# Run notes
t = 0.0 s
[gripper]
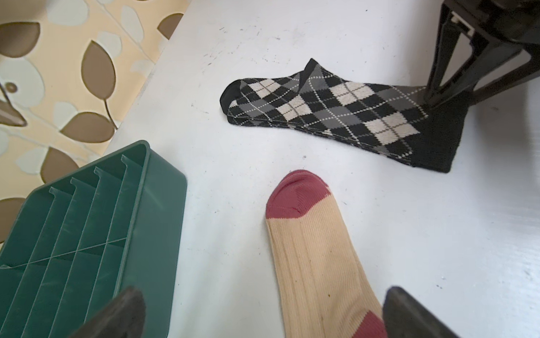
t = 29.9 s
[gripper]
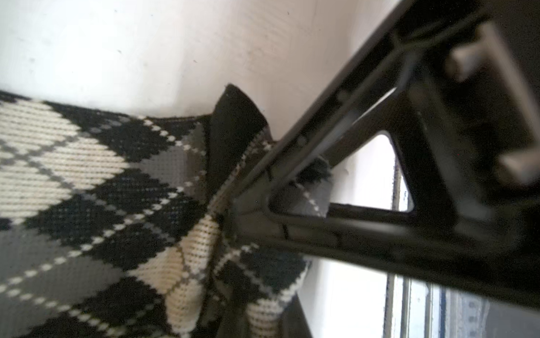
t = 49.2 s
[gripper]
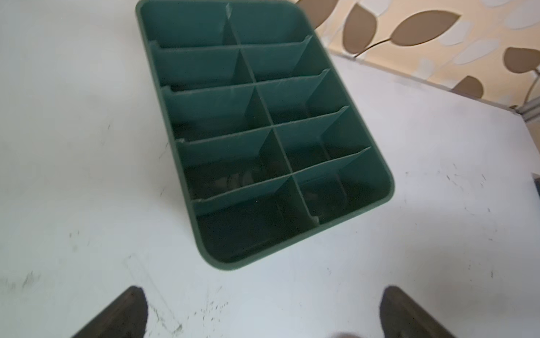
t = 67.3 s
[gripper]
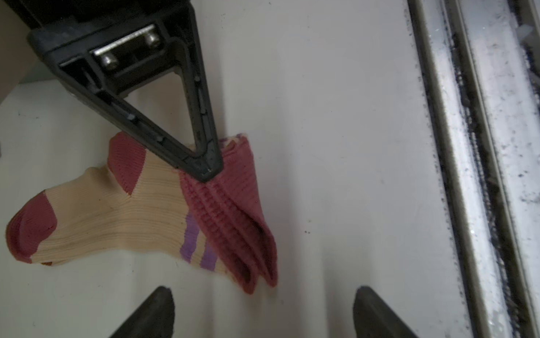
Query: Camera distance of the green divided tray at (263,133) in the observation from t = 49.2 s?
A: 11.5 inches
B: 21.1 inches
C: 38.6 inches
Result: A
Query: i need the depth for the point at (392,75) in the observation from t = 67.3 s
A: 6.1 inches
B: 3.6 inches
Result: A
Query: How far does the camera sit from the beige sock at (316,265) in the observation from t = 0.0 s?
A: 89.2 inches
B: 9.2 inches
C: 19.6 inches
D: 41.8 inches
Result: B
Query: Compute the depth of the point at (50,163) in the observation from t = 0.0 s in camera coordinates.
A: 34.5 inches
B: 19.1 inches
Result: B
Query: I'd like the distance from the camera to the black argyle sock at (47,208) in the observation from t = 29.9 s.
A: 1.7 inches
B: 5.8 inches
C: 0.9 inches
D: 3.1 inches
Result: D
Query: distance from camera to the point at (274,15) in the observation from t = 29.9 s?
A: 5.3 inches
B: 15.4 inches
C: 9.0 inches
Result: A
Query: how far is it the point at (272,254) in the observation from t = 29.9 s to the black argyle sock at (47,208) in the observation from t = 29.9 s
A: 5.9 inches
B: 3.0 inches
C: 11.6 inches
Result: B
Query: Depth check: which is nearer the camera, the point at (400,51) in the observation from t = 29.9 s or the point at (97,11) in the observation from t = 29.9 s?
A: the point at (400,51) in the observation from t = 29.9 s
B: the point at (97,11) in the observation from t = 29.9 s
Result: A
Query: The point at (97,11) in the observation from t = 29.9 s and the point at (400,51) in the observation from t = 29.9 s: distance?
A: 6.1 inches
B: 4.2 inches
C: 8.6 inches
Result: B
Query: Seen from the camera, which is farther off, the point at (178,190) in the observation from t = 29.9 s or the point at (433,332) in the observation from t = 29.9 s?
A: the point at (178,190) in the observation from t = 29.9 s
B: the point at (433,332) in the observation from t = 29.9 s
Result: B
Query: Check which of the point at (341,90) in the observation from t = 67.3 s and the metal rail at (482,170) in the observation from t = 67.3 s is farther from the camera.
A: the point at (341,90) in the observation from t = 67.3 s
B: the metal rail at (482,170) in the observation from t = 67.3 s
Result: A
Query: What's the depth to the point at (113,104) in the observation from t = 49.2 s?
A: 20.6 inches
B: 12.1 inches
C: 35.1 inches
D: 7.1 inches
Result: B
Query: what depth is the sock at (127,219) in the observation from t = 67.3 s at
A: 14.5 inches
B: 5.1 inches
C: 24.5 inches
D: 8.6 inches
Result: D
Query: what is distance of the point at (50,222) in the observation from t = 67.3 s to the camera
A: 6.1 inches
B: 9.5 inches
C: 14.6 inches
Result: B
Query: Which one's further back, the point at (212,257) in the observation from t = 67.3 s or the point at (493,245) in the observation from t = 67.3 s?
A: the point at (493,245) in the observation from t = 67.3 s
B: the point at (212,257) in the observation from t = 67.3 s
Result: B
